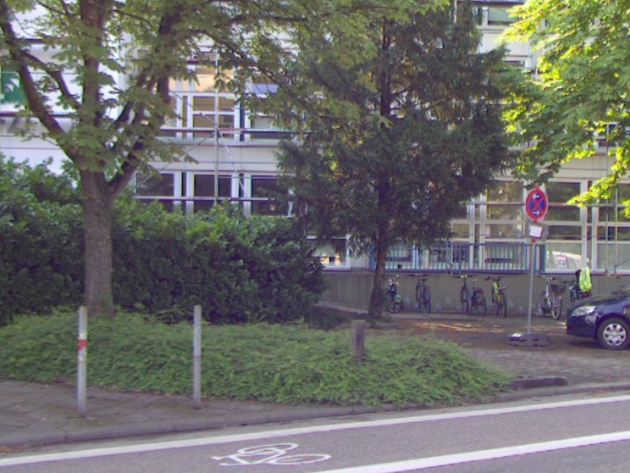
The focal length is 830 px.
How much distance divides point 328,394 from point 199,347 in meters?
2.02

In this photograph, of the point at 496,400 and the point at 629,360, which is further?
the point at 629,360

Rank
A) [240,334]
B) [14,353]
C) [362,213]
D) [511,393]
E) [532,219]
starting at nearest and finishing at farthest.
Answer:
1. [511,393]
2. [240,334]
3. [14,353]
4. [362,213]
5. [532,219]

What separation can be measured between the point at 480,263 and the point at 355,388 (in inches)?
701

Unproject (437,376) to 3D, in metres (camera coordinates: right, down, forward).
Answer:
(1.45, 1.59, 9.77)

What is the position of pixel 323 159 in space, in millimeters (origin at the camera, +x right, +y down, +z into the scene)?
(197, -1568, 17794)

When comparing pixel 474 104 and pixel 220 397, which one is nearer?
pixel 220 397

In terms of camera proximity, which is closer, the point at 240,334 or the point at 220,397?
the point at 220,397

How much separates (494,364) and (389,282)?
48.7 feet

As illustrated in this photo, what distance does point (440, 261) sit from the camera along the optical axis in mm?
25132

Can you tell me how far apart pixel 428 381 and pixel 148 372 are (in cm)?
337

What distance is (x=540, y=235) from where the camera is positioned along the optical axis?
25.4m

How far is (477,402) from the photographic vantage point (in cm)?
898

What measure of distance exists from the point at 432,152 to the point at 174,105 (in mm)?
6726

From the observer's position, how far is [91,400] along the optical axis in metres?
8.49

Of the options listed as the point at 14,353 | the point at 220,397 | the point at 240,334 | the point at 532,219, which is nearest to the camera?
the point at 220,397

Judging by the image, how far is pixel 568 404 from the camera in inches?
348

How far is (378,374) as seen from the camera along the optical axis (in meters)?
9.71

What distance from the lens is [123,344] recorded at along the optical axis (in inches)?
423

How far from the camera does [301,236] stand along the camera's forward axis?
17.6m

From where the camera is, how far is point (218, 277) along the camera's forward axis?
16135mm

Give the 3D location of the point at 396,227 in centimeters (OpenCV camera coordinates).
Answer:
(178, -18, 1809)

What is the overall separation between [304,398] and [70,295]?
702 cm
